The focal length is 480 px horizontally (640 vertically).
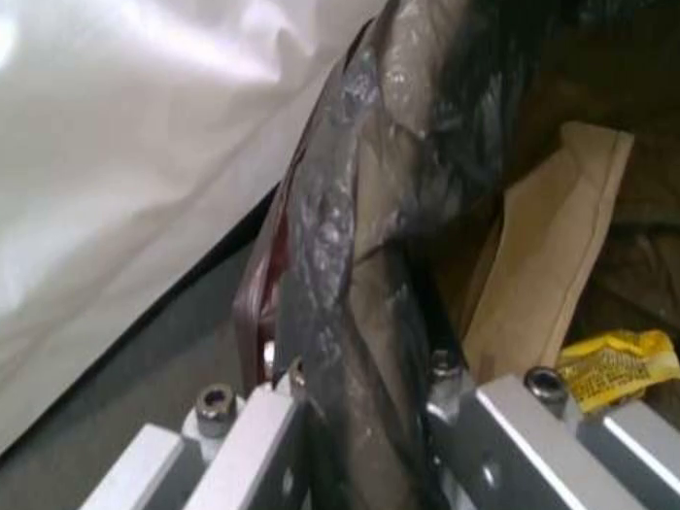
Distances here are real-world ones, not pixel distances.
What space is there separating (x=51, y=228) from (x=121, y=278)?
0.050m

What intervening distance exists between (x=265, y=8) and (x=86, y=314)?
0.554ft

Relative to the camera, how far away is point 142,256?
0.274 meters

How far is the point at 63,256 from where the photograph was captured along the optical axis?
23.9 centimetres

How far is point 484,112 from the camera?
124 millimetres

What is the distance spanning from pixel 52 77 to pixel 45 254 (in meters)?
0.070

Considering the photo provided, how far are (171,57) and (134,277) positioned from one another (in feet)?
0.342

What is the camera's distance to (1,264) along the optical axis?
8.68 inches

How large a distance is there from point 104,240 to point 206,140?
0.229 feet

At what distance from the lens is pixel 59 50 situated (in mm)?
200

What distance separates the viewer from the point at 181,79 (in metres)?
0.240

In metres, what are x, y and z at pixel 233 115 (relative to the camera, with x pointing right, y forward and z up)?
(-0.062, 0.268, 0.061)

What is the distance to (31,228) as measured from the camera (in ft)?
0.733

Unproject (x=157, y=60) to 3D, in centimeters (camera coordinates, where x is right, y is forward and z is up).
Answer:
(-9.2, 22.9, 7.3)

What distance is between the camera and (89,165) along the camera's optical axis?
228mm

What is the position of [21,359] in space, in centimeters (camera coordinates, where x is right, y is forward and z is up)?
(-17.8, 25.0, -4.4)

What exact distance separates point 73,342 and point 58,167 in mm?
90

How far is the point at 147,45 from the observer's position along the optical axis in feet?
0.732
